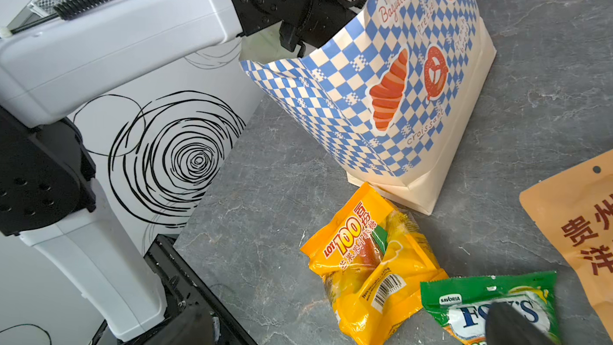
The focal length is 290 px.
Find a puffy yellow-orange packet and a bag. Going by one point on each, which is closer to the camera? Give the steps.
Puffy yellow-orange packet: pixel (370, 254), depth ~ 36.0 cm
Bag: pixel (382, 93), depth ~ 27.2 cm
Depths: 27.2 < 36.0
Answer: bag
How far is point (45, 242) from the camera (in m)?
0.267
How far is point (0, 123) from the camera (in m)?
0.202
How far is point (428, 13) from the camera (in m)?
0.301
